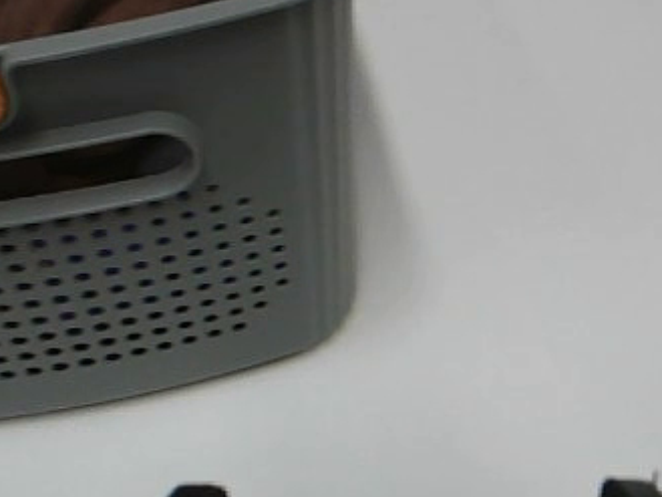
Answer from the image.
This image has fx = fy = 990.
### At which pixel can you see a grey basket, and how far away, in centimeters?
(73, 284), 37.8 centimeters

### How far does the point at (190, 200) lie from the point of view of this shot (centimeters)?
35.9 centimeters.

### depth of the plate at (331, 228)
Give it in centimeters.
No plate in this image.

